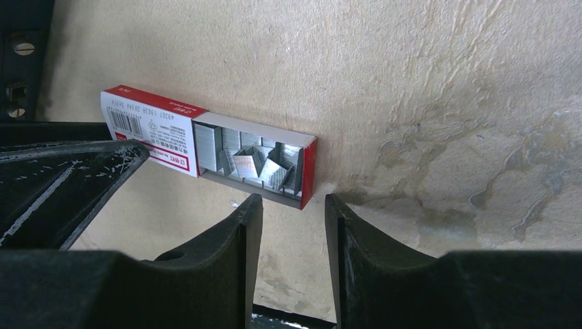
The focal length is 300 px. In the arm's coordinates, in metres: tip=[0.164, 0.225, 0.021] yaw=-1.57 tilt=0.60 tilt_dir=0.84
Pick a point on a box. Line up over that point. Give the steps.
Box: at (255, 157)
Going straight down, the gripper lands at: (295, 197)
Error right in the image ≈ -0.021 m
Error up in the image ≈ 0.019 m
Image right, in the arm's axes = (cos(yaw), sin(yaw)) = (cos(-1.57), sin(-1.57)) = (0.001, -1.000)
Image up, in the arm's axes = (-sin(yaw), cos(yaw)) = (1.000, 0.001)
Move = error right × image right + error up × image up = -0.021 × (0.001, -1.000) + 0.019 × (1.000, 0.001) = (0.019, 0.021) m
Target = tip + move = (0.164, 0.225) + (0.019, 0.021) = (0.183, 0.246) m
Length of the move = √(0.019² + 0.021²) = 0.028 m
Lined up to begin with (within 0.02 m)? 0.028 ≥ 0.02, so no
